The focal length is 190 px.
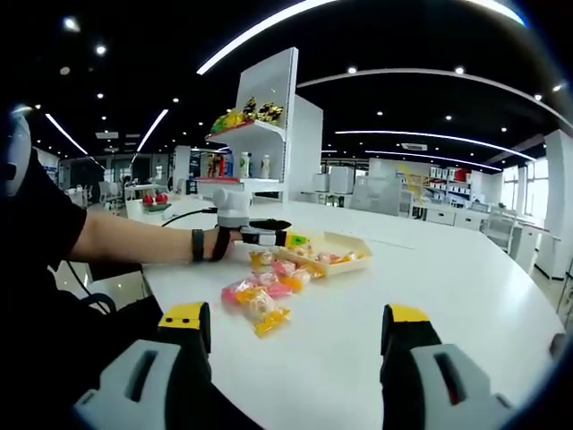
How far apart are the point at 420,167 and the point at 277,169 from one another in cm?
566.4

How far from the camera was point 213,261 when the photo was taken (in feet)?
1.22

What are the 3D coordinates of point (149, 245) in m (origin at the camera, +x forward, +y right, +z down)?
(0.278, -0.273, 0.054)

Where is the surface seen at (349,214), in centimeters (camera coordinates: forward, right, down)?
(104.1, 31.1, -1.0)

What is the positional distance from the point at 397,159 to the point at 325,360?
250.19 inches

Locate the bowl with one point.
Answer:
[345, 260]

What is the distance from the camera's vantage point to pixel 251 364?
0.14 meters

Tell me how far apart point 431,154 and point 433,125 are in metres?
1.54

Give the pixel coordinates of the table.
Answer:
(466, 296)

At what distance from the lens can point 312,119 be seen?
337.8 centimetres

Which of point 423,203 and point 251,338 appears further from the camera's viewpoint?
point 423,203

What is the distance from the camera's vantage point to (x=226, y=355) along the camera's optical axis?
149 mm

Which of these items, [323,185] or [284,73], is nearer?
[284,73]

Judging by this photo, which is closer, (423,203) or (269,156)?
(269,156)

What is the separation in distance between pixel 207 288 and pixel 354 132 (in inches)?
216.63

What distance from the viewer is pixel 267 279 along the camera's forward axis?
28.0cm

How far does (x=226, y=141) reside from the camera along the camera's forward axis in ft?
4.74

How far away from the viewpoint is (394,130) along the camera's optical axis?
427.2 centimetres

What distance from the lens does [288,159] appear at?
131.6cm
